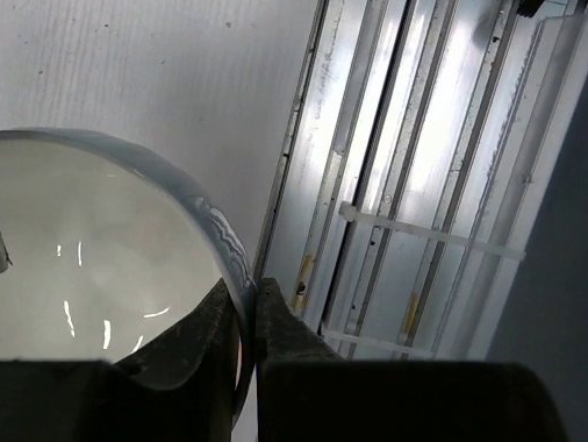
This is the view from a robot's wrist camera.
- Is the surface at (316, 61) in excess of 14 cm from the lens? Write 1 for yes and 0 for no.
= 1
- Let me know whether the surface at (227, 201) is farther from the camera than 10 cm. Write 1 for yes and 0 for no.
= 1
- ok so the surface at (138, 362) and the surface at (529, 107), which one is further away from the camera in this shot
= surface at (529, 107)
- What distance separates the surface at (582, 234) from the camera, in centimeters?
= 24.3
- Compute the norm of the vector from the surface at (529, 107) to the surface at (227, 201). In centimeters, please.
= 15.9
- The surface at (496, 262) — depth, in centimeters?
= 24.6
- what is distance between the surface at (97, 232) and the surface at (316, 61)
In centimeters, please.
= 13.6
